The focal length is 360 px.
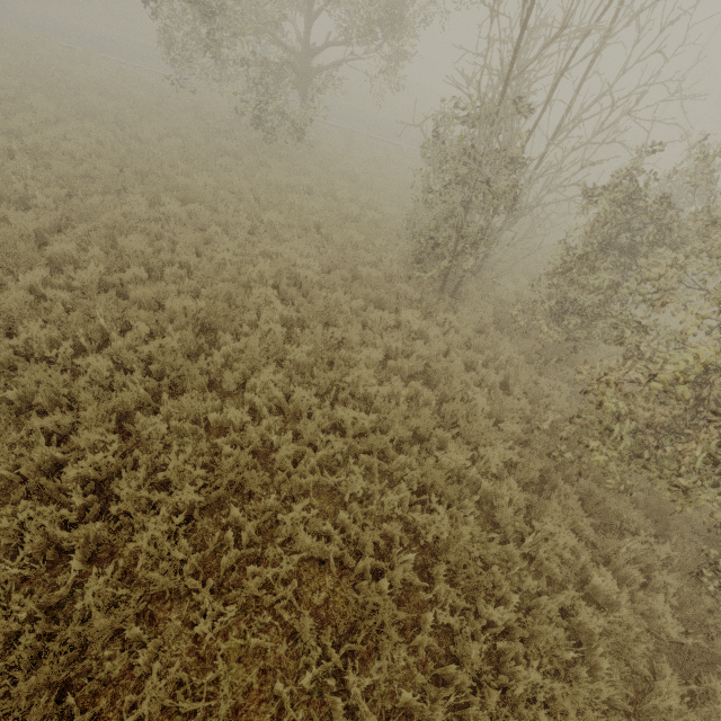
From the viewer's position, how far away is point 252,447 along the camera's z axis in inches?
205

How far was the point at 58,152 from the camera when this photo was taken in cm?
957

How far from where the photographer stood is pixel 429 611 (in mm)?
4430

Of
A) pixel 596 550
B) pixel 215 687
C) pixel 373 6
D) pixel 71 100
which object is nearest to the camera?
pixel 215 687

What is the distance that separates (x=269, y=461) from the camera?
535cm

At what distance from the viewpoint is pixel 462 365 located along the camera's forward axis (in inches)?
293

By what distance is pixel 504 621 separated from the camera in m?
4.27

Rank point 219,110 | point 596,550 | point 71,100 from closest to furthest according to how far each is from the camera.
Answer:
point 596,550
point 71,100
point 219,110

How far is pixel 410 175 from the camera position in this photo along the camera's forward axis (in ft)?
55.9

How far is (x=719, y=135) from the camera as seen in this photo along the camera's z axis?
3186 cm

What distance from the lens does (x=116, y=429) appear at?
5012mm

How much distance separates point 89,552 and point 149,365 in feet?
8.83

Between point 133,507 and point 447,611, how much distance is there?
3921mm

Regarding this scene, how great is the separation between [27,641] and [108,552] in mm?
944

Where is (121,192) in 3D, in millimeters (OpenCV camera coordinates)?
(-6630, -4665, 9984)

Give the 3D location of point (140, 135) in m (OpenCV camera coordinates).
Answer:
(-7.29, -7.44, 11.93)

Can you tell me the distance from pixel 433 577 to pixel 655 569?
351 centimetres

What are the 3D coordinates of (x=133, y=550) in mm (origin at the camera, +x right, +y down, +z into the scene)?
(-2374, 1985, 3770)

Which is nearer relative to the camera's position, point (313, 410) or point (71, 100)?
point (313, 410)

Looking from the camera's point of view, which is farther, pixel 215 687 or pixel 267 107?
pixel 267 107

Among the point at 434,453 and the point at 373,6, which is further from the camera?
the point at 373,6

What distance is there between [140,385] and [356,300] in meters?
4.48
